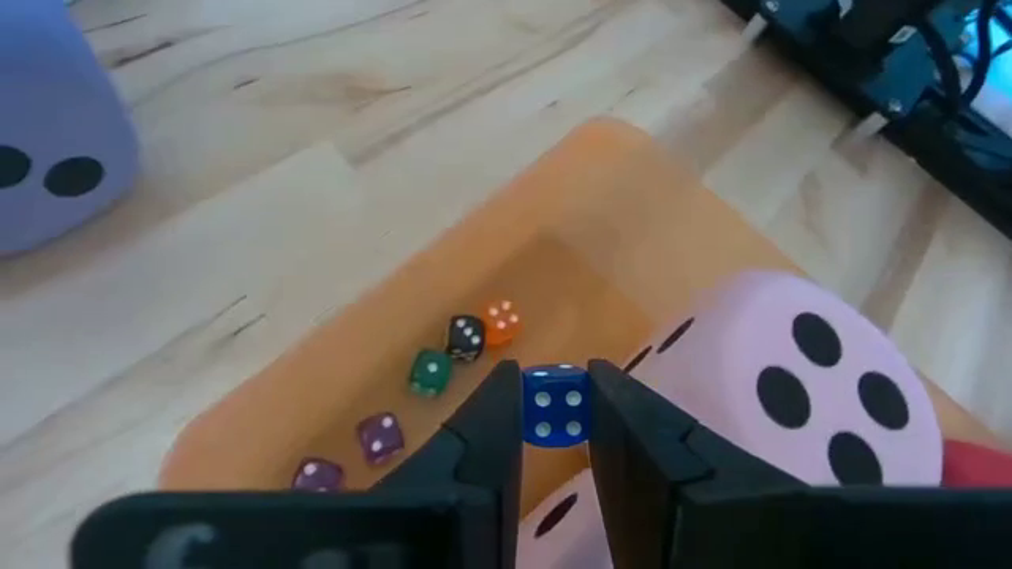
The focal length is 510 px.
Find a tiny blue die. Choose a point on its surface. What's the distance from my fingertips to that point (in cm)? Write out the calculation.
Where the fingertips would meet: pixel (556, 379), depth: about 11.0 cm
Tiny blue die: pixel (552, 405), depth: about 10.1 cm
Ahead = object depth - fingertip depth = 10.1 - 11.0 = -0.9 cm
Right of the fingertips: about -0.2 cm
Down from the fingertips: about 0.4 cm
Distance = sqrt(ahead^2 + right^2 + down^2) = sqrt((-0.9)^2 + (-0.2)^2 + 0.4^2) = 1.0 cm
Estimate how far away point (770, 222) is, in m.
0.29
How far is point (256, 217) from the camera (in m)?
0.21
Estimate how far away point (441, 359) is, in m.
0.19
